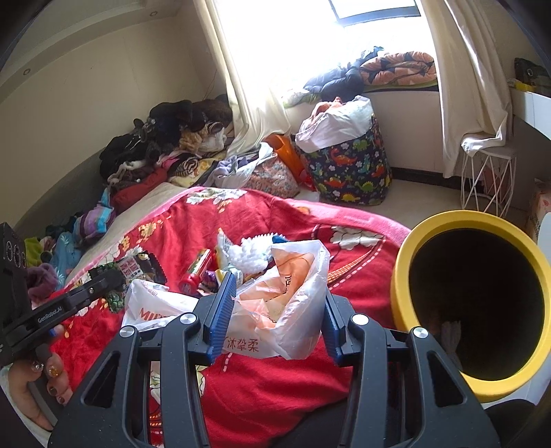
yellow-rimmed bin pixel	(406, 262)
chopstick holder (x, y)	chopstick holder not visible
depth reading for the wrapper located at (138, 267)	18.0 centimetres
